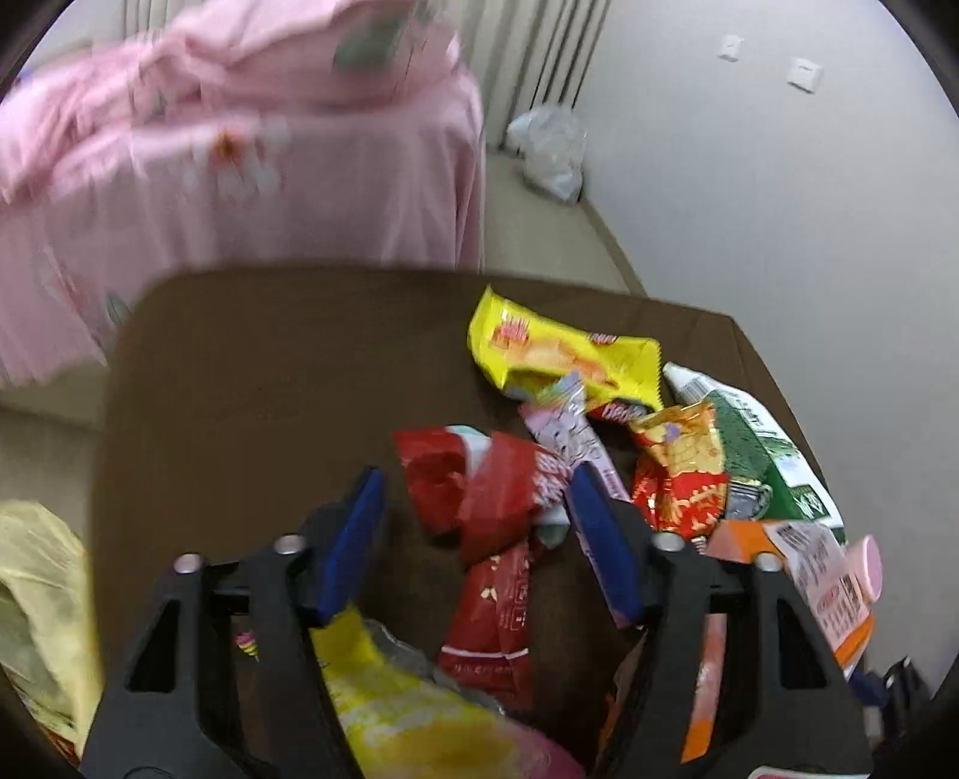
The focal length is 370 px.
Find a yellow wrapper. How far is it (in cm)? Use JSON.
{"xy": [521, 350], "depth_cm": 17.9}
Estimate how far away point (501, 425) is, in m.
0.170
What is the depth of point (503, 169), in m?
1.601
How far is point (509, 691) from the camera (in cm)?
9.4
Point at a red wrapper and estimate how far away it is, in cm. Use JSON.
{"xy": [521, 477], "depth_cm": 12.1}
